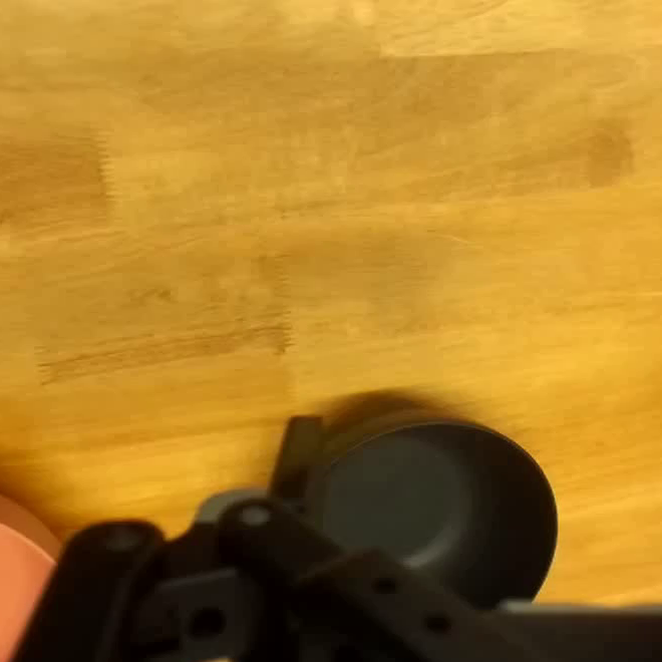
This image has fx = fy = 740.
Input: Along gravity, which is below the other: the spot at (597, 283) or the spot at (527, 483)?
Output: spot at (597, 283)
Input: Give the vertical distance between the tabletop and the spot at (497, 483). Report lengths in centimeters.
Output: 2.4
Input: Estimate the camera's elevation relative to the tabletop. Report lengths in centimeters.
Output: 39.5
